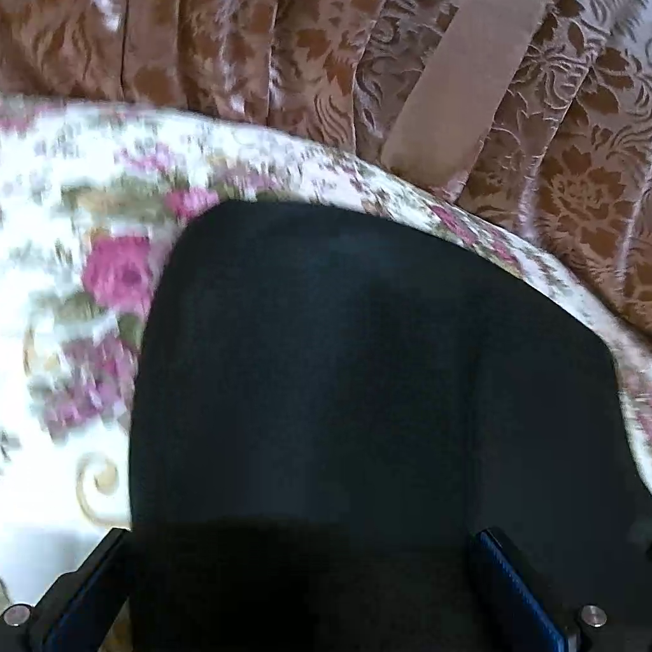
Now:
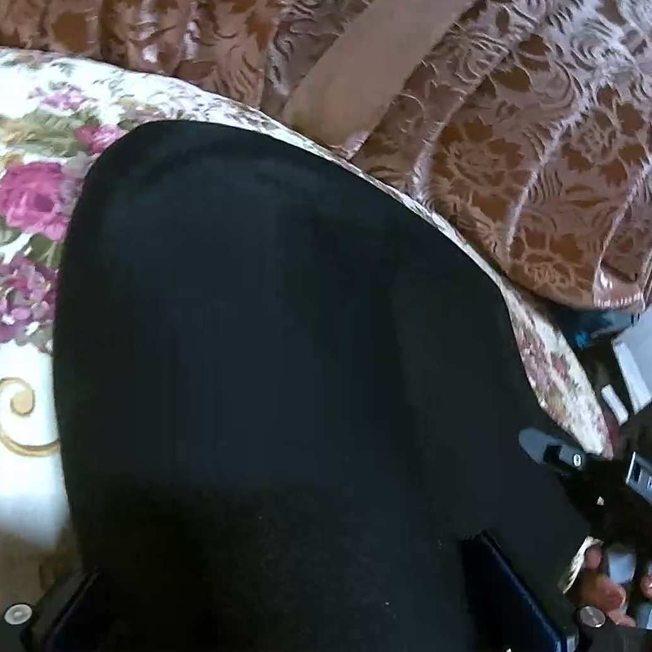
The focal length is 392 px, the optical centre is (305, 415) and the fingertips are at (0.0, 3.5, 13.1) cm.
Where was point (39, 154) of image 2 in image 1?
[127, 223]
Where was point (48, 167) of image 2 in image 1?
[135, 240]
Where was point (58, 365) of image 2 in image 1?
[133, 438]
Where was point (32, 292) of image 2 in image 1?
[121, 373]
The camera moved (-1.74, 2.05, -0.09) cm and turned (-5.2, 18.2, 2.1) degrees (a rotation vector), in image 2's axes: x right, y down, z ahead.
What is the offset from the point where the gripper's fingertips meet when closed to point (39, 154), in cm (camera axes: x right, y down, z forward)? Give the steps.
In image 1: (127, 223)
Lens distortion: too large to triangulate
Depth ~ 14.2 cm
Right of the camera ~ -14.7 cm
Down from the camera ~ -14.5 cm
From the fingertips = (right, down, depth) - fingertips = (-14.7, -14.5, 14.2) - (0.0, 3.5, 13.1) = (-14.7, -18.0, 1.1) cm
Between the fingers? no
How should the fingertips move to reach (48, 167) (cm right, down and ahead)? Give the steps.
In image 1: (135, 240)
Lens distortion: too large to triangulate
Depth ~ 14.3 cm
Right of the camera ~ -13.7 cm
Down from the camera ~ -13.2 cm
From the fingertips = (right, down, depth) - fingertips = (-13.7, -13.2, 14.3) - (0.0, 3.5, 13.1) = (-13.7, -16.7, 1.2) cm
Between the fingers? no
